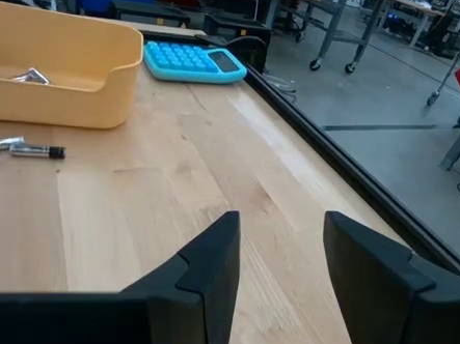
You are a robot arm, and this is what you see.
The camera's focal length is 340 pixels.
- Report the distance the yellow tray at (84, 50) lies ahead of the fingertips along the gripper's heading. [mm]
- Looks like 363 millimetres.
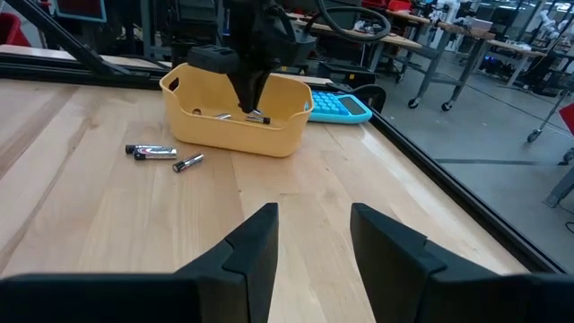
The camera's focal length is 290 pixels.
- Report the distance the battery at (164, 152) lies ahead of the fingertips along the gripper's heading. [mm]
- Looks like 249 millimetres.
